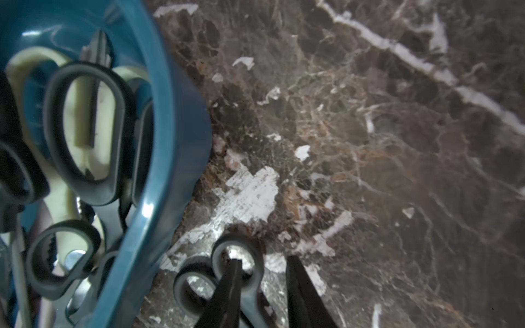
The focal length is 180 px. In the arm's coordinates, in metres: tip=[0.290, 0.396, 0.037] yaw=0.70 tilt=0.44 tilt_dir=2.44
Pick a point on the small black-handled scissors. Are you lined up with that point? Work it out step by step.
Small black-handled scissors: pixel (179, 286)
Where the gripper would land: (264, 248)
Offset right in the image: about -0.056 m
Offset up in the image: about -0.026 m
Image right, in the arm's axes = (cos(yaw), sin(yaw)) = (cos(0.70), sin(0.70)) = (0.765, 0.644)
Image up, in the arm's axes = (-sin(yaw), cos(yaw)) = (-0.644, 0.765)
Move = offset right * image right + offset up * image up = -0.056 * (0.765, 0.644) + (-0.026) * (-0.644, 0.765) = (-0.026, -0.056) m
Goal = tip + move = (0.290, 0.396) + (-0.026, -0.056) = (0.264, 0.340) m
Length of the move = sqrt((-0.026)^2 + (-0.056)^2) = 0.062 m
Lined up (within 0.02 m)? 0.062 >= 0.02, so no
